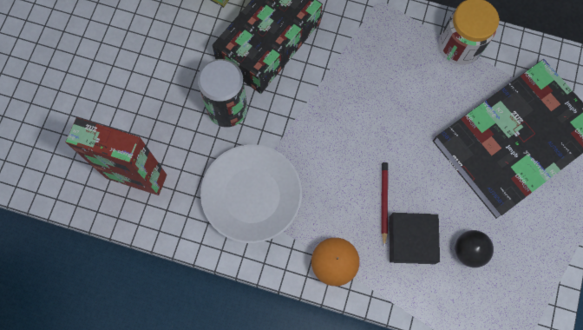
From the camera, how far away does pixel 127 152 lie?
0.768m

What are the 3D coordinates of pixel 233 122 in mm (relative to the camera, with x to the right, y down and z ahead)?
(-92, -69, 958)

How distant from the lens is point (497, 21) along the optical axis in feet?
3.056

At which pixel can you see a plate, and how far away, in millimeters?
(251, 194), 944 millimeters

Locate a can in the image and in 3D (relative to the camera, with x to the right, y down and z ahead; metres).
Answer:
(223, 92), at (-0.098, -0.104, 0.864)

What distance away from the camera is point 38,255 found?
5.863 feet

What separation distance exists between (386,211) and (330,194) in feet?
0.303

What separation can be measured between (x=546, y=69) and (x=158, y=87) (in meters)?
0.642

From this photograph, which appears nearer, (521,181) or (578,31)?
(521,181)

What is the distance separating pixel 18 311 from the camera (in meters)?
1.742

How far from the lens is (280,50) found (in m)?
0.948

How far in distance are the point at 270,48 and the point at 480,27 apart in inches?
12.92

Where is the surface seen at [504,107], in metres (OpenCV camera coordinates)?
(0.345, -0.093, 0.967)

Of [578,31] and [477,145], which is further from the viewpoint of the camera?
[578,31]

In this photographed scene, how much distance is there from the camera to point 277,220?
36.46 inches

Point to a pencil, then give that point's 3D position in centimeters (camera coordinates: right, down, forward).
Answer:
[384, 202], at (14.6, 5.9, 93.7)

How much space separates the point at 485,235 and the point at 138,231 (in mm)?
528

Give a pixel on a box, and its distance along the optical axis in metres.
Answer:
(117, 155), 0.767 metres

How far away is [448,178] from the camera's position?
960 millimetres

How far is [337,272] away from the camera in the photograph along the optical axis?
85.4 cm
